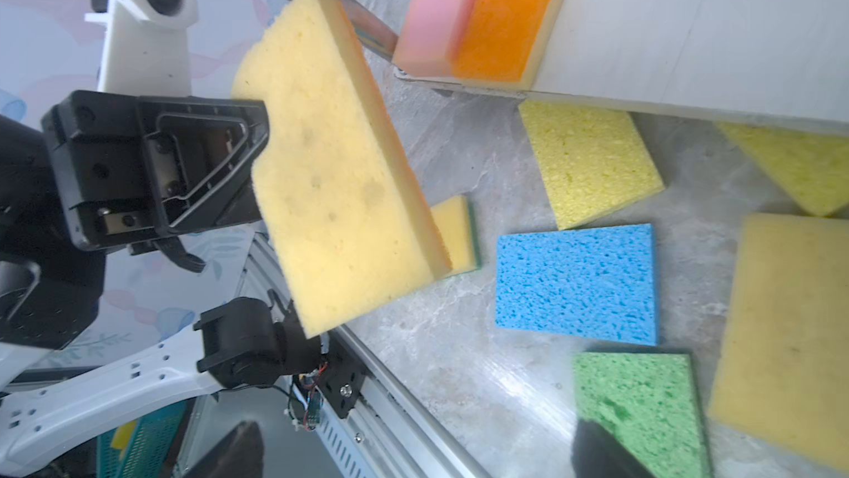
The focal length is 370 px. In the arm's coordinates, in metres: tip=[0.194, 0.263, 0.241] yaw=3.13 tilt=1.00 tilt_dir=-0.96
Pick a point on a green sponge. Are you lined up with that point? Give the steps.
Green sponge: pixel (636, 394)
Where the gripper would land if it went straight down: (639, 387)
Offset right in the image ≈ -0.003 m
Offset up in the image ≈ -0.005 m
Image right, in the arm's axes = (cos(yaw), sin(yaw)) = (cos(3.13), sin(3.13)) = (-1.000, 0.012)
Image up, in the arm's axes = (-sin(yaw), cos(yaw)) = (-0.012, -1.000)
Move = offset right · image right + offset up · image up = -0.003 · (-1.000, 0.012) + (-0.005) · (-0.012, -1.000) = (0.003, 0.005) m
New position = tip + move = (0.194, 0.263) + (0.003, 0.005) = (0.197, 0.268) m
Length of the move = √(0.003² + 0.005²) = 0.006 m
Lined up (within 0.02 m)? 0.006 < 0.02, so yes
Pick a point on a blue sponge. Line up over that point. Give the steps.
Blue sponge: pixel (576, 280)
Where the gripper would land if it went straight down: (639, 387)
Offset right in the image ≈ -0.034 m
Offset up in the image ≈ 0.070 m
Image right, in the arm's axes = (cos(yaw), sin(yaw)) = (cos(3.13), sin(3.13)) = (-1.000, 0.012)
Image up, in the arm's axes = (-sin(yaw), cos(yaw)) = (-0.012, -1.000)
Move = offset right · image right + offset up · image up = -0.034 · (-1.000, 0.012) + 0.070 · (-0.012, -1.000) = (0.033, -0.070) m
New position = tip + move = (0.194, 0.263) + (0.033, -0.070) = (0.227, 0.193) m
Length of the move = √(0.033² + (-0.070)²) = 0.077 m
Lined up to begin with (within 0.02 m)? 0.077 ≥ 0.02, so no
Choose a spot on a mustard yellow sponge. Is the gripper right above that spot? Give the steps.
Mustard yellow sponge: pixel (595, 163)
Where the gripper would land if it went straight down: (639, 387)
Offset right in the image ≈ -0.008 m
Offset up in the image ≈ 0.153 m
Image right, in the arm's axes = (cos(yaw), sin(yaw)) = (cos(3.13), sin(3.13)) = (-1.000, 0.012)
Image up, in the arm's axes = (-sin(yaw), cos(yaw)) = (-0.012, -1.000)
Move = offset right · image right + offset up · image up = -0.008 · (-1.000, 0.012) + 0.153 · (-0.012, -1.000) = (0.006, -0.153) m
New position = tip + move = (0.194, 0.263) + (0.006, -0.153) = (0.200, 0.110) m
Length of the move = √(0.006² + (-0.153)²) = 0.153 m
Lined up (within 0.02 m)? 0.153 ≥ 0.02, so no
